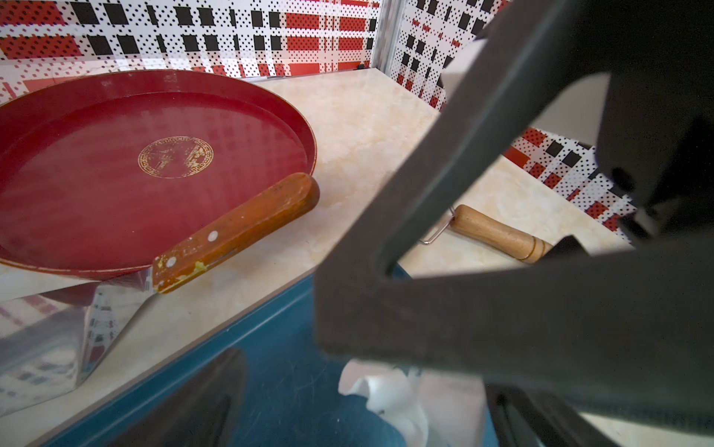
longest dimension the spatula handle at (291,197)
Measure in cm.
11.3 centimetres
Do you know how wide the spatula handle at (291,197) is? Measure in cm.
2.4 centimetres
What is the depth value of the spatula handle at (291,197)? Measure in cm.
15.2 centimetres
